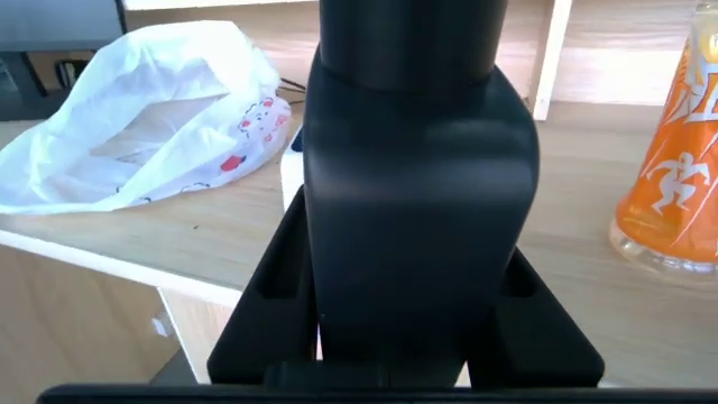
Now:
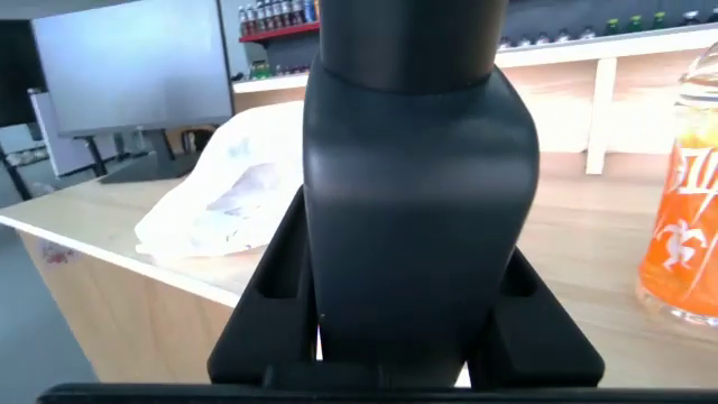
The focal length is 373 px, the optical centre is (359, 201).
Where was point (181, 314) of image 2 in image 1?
[73, 286]
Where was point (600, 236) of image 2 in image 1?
[559, 182]
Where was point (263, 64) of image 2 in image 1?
out of view
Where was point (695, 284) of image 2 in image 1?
[687, 227]
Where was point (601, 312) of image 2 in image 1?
[576, 262]
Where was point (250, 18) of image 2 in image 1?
out of view
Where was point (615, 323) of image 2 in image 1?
[592, 274]
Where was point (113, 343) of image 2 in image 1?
out of view
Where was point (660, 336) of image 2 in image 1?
[639, 285]
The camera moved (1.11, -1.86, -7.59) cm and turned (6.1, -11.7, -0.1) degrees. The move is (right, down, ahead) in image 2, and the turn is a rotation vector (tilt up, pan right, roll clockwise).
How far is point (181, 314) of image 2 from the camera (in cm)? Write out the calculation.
Same point in image 1: (73, 286)
Lens distortion: small
Corrected for the turn = (73, 286) rotated by (-6.1, 11.7, 0.1) degrees = (173, 316)
Disparity in x = 173 - 181 = -8 px, too small to triangulate
Depth: about 118.4 cm
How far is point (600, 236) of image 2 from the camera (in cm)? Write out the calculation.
Same point in image 1: (559, 182)
Lens distortion: small
Corrected for the turn = (559, 182) rotated by (-6.1, 11.7, 0.1) degrees = (671, 223)
Disparity in x = 671 - 600 = 71 px
Pixels from centre = 671 - 359 = 312 px
Depth = (focal length * move right - pixels from centre * move ahead) / disparity = (373 * 1.11 - 312 * (-7.59)) / 71 = (414.03 - (-2368.08)) / 71 = 2782.11 / 71 = 39.2 cm
